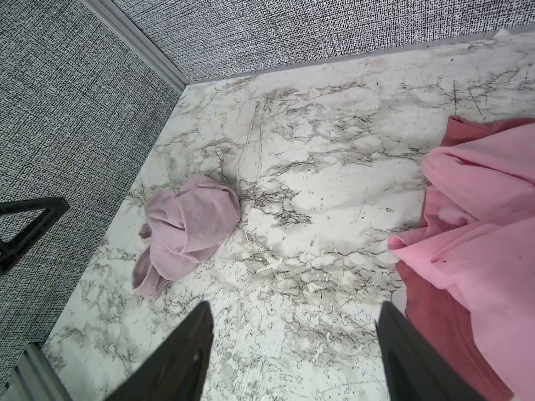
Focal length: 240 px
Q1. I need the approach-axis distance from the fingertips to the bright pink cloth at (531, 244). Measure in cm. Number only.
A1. 6.4

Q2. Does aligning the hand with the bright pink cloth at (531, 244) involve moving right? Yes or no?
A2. Yes

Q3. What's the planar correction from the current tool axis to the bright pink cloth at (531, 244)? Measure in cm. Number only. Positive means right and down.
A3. 16.4, 2.3

